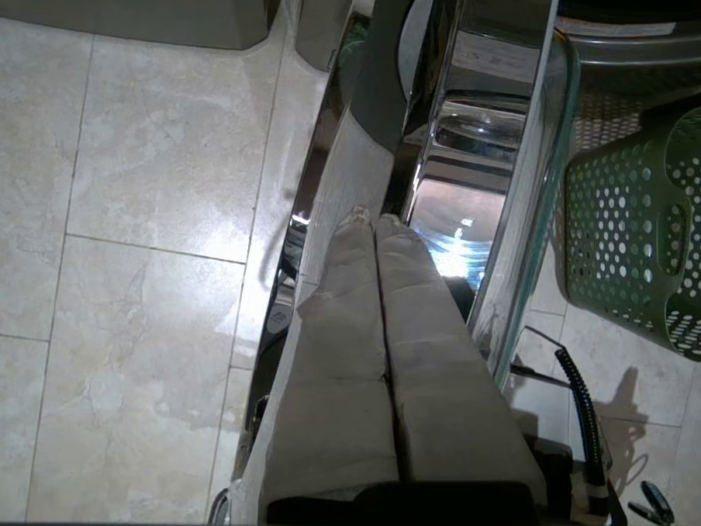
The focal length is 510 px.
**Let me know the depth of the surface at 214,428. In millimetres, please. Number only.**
987

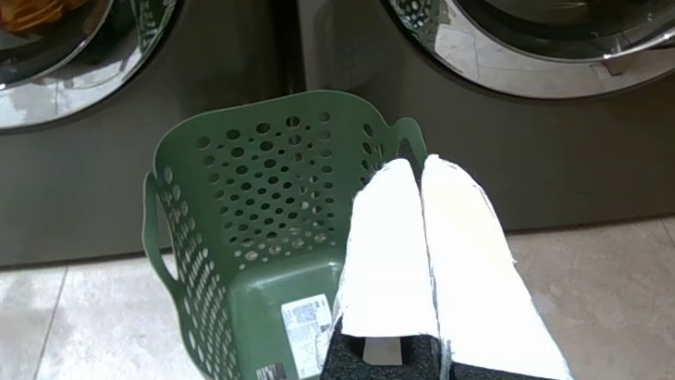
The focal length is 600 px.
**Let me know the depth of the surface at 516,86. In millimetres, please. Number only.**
744

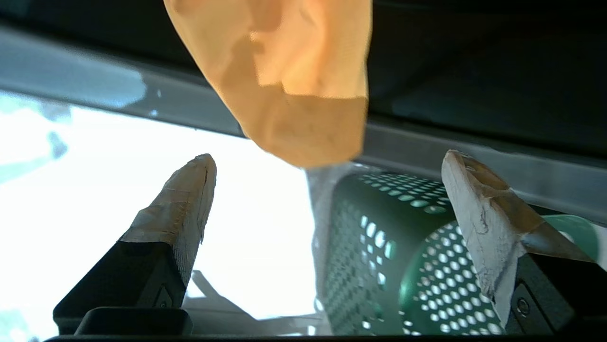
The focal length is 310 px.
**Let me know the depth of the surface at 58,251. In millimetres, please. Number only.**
504

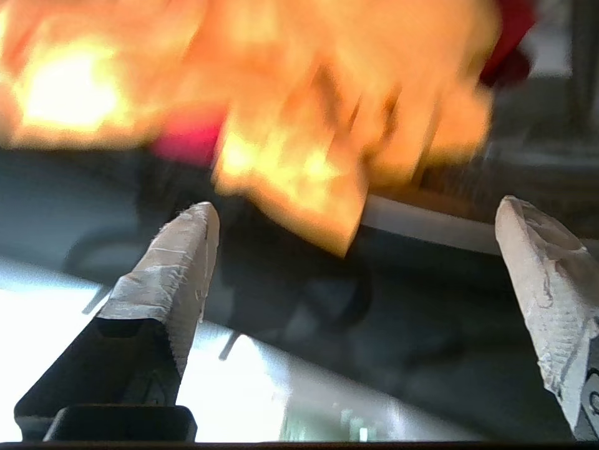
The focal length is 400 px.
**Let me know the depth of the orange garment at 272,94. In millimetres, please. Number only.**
207

